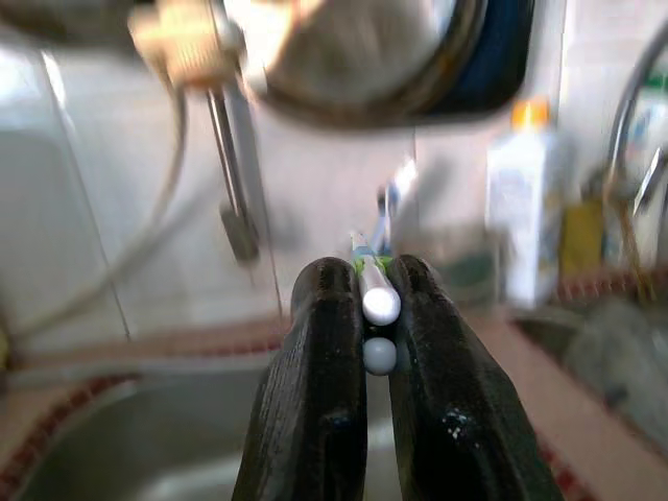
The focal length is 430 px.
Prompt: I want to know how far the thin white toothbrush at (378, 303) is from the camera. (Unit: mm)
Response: 80 mm.

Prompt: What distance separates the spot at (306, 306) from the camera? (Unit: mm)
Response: 79 mm.

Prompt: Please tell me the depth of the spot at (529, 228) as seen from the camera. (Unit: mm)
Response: 464 mm.

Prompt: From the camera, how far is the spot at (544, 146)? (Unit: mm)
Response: 436 mm.

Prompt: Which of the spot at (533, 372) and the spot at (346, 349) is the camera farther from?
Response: The spot at (533, 372).

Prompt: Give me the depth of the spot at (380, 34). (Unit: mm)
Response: 383 mm.

